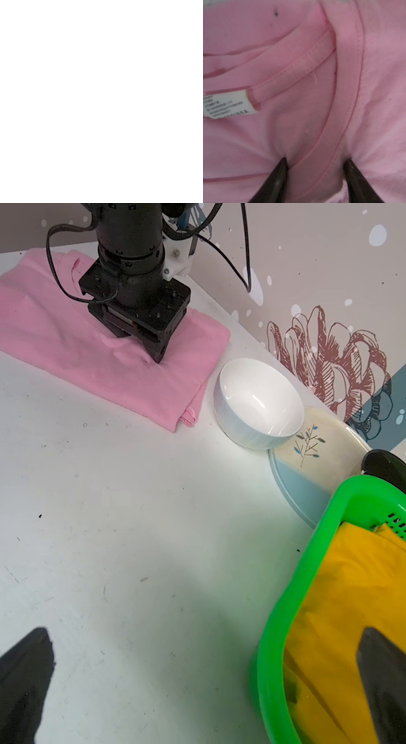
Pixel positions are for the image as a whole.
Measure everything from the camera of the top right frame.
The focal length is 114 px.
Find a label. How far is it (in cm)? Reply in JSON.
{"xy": [227, 105], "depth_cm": 7.9}
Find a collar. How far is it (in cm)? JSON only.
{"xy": [349, 88], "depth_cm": 8.0}
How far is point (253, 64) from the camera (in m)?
0.078
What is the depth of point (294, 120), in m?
0.088
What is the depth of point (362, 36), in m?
0.072
